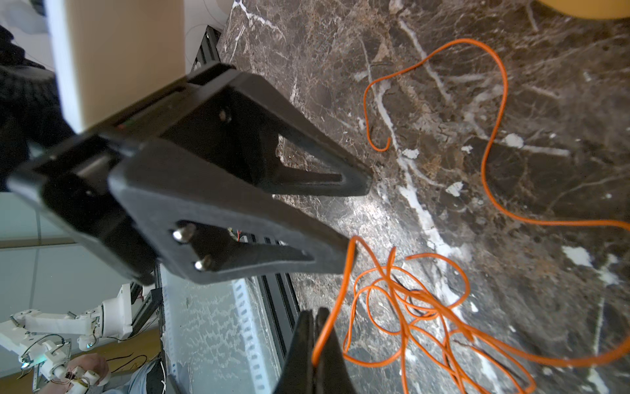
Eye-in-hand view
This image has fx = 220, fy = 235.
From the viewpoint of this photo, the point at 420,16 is 16.8 cm away.
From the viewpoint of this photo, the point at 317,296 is 22.8 cm away.
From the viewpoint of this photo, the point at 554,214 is 11.7 cm away.
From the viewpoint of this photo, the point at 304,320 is 8.4 cm away.
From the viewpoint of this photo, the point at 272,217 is 7.4 cm away.
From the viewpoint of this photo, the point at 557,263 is 11.6 cm away.
